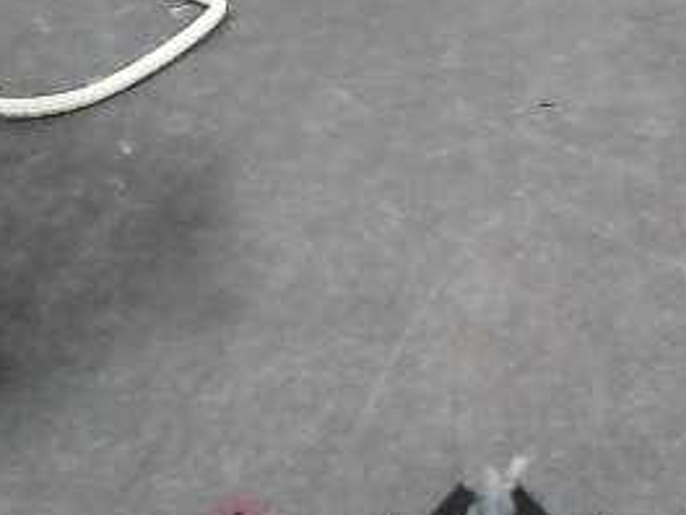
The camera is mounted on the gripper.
[INFO] depth to pixel (206, 185): 43.1 centimetres.
[INFO] lens-to-pixel (419, 214) distance: 41.3 centimetres.
[INFO] estimated depth of pixel (180, 154): 45.3 centimetres.
[INFO] pixel (61, 435) depth: 32.0 centimetres.
[INFO] Distance (pixel (417, 14), pixel (107, 435)): 31.6 centimetres.
[INFO] distance camera to pixel (417, 14): 57.1 centimetres.
[INFO] camera proximity pixel (585, 22) vs pixel (107, 435): Pixel (107, 435).
[INFO] real distance pixel (61, 435) to pixel (585, 22): 35.0 centimetres.
